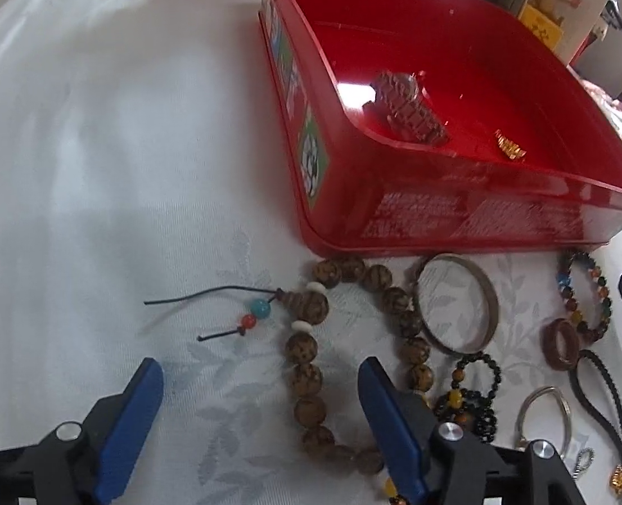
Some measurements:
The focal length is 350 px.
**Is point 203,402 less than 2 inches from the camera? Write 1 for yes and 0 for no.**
0

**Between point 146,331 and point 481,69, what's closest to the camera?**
point 146,331

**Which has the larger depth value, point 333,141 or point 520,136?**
point 520,136

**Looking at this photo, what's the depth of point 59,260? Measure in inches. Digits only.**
4.7

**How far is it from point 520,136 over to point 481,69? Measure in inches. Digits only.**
3.8

